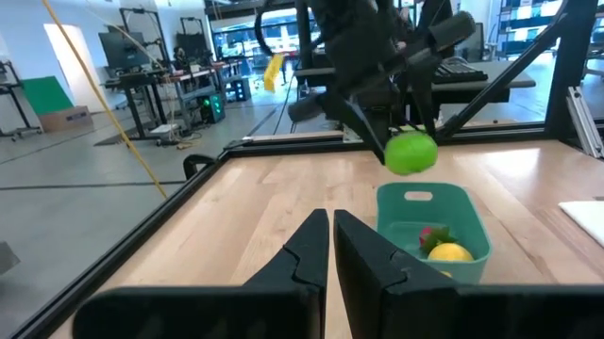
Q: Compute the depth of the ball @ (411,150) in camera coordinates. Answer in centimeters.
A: 27.8 cm.
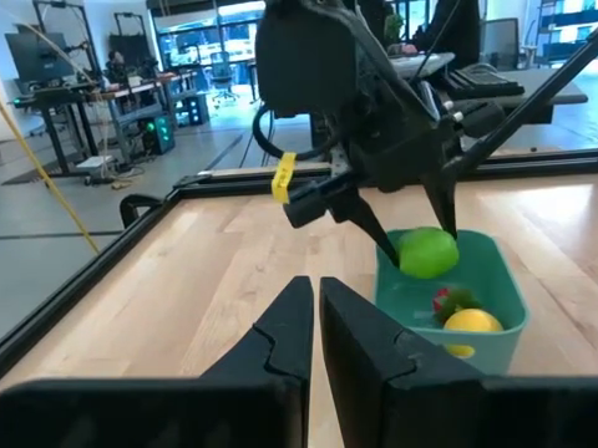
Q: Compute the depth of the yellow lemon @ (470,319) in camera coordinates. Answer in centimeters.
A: 29.0 cm.
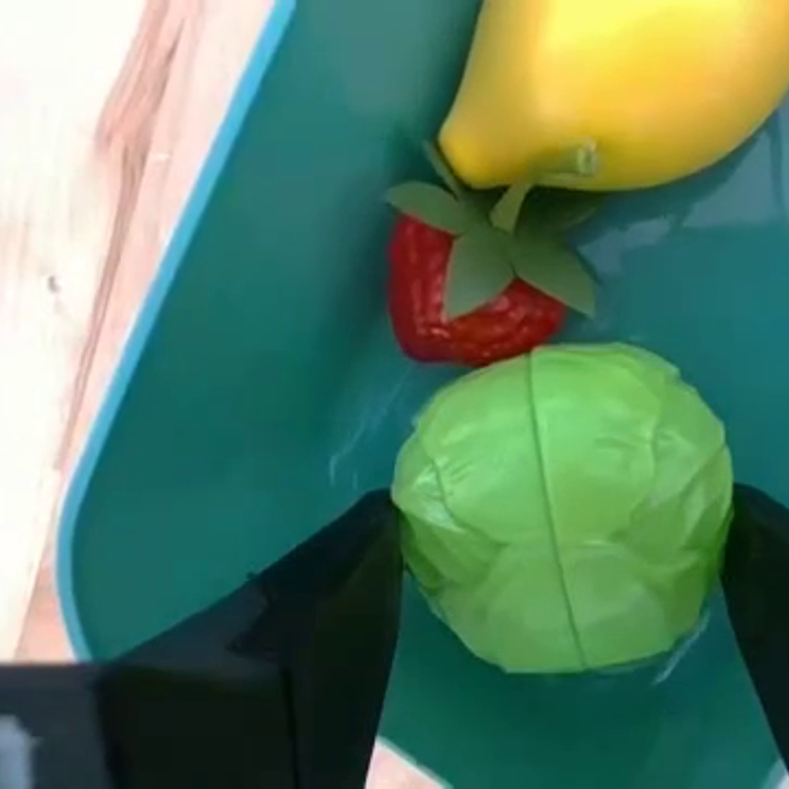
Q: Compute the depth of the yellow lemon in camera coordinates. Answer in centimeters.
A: 8.7 cm.
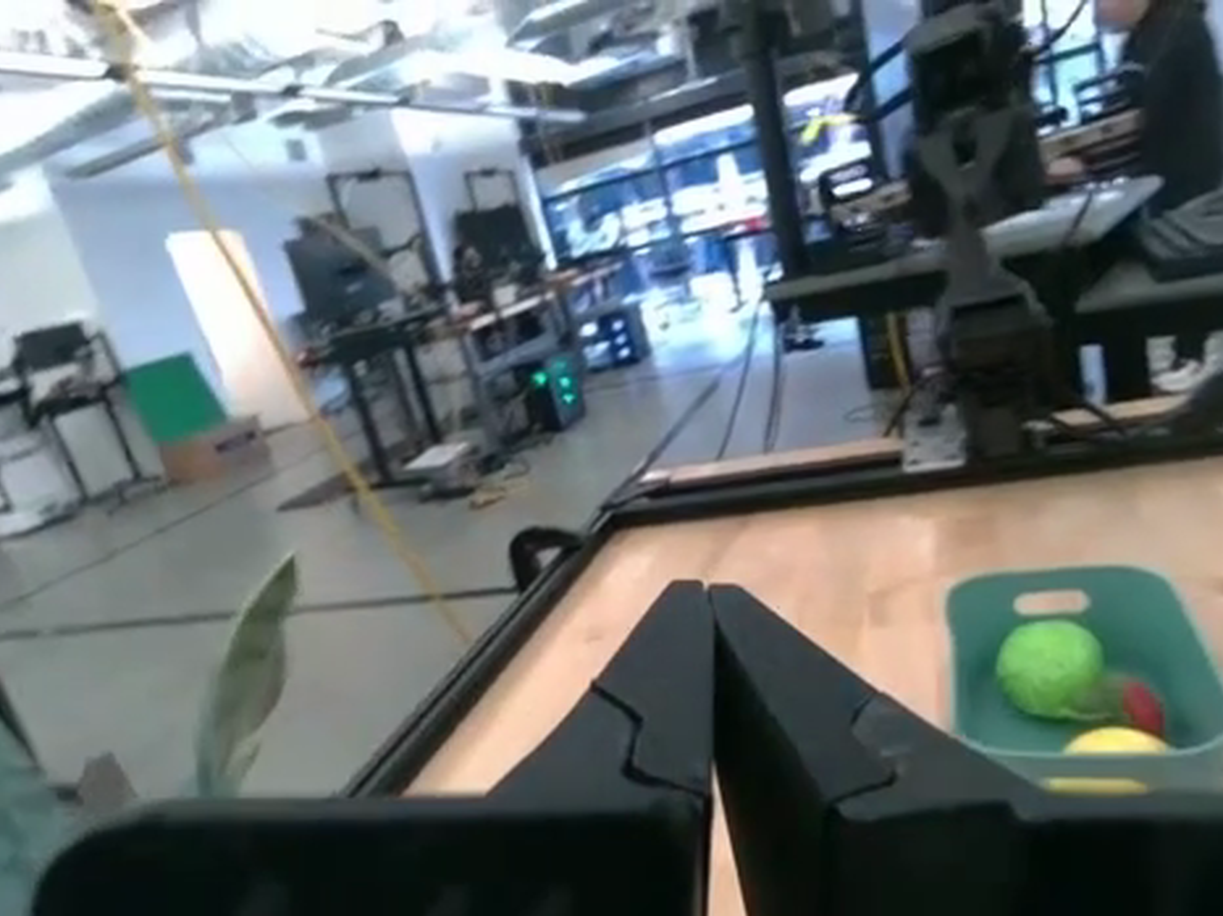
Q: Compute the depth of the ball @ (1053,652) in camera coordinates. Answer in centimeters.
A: 39.4 cm.
